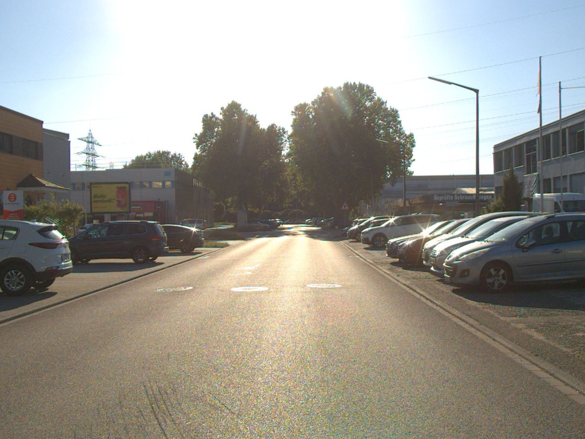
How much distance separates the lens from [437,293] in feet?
42.8

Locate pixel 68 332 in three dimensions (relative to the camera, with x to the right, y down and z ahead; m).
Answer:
(-3.34, 1.61, 9.46)

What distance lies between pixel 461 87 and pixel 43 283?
26343 mm

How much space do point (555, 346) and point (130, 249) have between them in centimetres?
2007

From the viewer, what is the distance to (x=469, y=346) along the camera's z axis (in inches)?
297

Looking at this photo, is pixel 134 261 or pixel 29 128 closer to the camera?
pixel 134 261

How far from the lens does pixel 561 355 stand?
6851 millimetres

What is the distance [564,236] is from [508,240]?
120cm

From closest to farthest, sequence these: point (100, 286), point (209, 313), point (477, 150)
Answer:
point (209, 313) < point (100, 286) < point (477, 150)

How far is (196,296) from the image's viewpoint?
1333 centimetres

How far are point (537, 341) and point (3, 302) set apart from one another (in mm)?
10755

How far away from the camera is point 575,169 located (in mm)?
41179

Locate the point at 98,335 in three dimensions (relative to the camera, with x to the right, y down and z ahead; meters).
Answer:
(-2.72, 1.55, 8.86)

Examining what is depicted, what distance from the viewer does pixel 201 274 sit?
1987 centimetres

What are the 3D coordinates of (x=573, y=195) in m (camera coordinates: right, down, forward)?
(16.39, -1.31, 35.63)

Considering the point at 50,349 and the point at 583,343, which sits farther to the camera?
the point at 50,349

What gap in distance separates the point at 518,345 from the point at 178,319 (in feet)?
17.1

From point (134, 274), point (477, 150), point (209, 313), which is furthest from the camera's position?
point (477, 150)

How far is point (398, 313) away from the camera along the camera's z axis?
34.5ft

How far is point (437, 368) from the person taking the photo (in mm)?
6444

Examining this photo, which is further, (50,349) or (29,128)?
(29,128)

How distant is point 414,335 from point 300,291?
226 inches

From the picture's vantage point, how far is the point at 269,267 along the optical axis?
21232 millimetres
